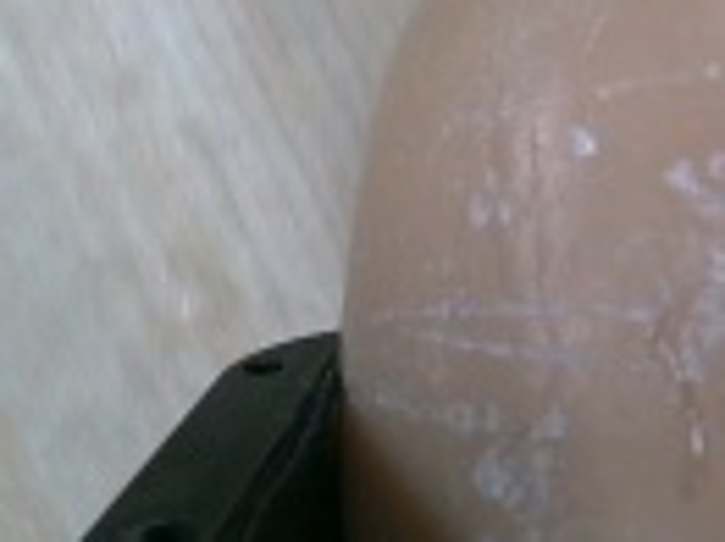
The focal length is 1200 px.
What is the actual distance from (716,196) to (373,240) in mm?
23

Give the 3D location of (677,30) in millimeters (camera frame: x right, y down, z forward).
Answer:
(18, -14, 69)

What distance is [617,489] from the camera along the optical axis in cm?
6.8

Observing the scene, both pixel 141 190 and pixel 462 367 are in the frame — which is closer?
pixel 462 367

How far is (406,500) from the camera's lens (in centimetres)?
7.6

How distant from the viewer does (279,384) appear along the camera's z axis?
88 mm

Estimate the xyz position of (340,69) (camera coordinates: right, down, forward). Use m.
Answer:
(-0.002, -0.020, 0.122)

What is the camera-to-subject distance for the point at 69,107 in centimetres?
12.8

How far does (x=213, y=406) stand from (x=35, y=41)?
0.058 metres

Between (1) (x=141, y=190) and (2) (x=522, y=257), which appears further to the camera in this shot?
(1) (x=141, y=190)

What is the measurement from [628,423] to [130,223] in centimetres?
7.3

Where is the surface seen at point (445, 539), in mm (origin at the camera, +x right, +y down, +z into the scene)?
(5, 16, 73)

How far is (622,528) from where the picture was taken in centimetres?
6.8

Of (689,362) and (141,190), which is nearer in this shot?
(689,362)

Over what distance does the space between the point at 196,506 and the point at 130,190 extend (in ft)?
0.199

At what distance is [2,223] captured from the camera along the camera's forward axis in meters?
0.131

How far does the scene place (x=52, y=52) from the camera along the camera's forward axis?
5.05 inches

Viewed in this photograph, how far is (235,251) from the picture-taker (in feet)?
0.413

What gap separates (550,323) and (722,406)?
0.036 ft

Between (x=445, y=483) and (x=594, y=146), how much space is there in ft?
0.073

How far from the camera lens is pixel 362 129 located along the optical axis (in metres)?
0.122
